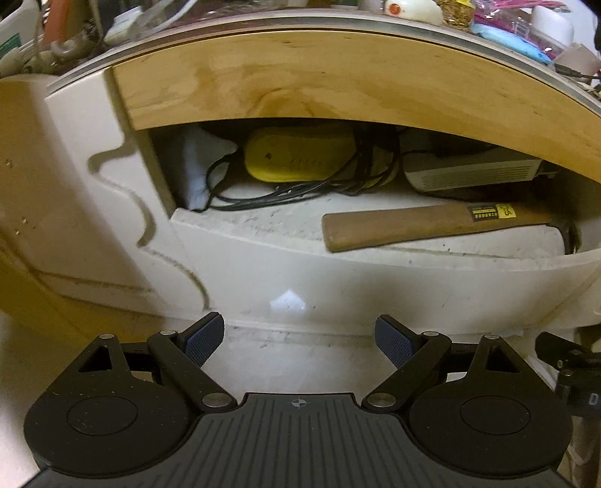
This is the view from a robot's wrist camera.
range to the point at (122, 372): 64 mm
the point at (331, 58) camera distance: 104 mm
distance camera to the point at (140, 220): 200 mm
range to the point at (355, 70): 107 mm
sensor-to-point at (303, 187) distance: 242 mm
